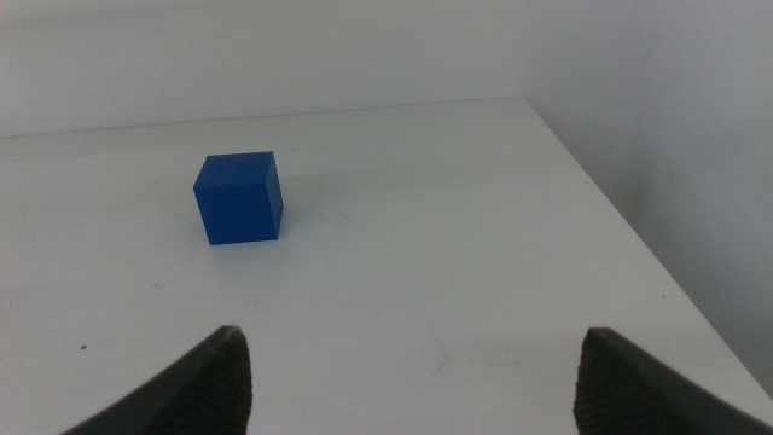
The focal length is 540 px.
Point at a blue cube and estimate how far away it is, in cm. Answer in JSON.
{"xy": [237, 197], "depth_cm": 39.1}
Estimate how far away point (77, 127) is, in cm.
61.9
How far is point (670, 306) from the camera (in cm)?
33.2
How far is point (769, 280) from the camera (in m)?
0.460
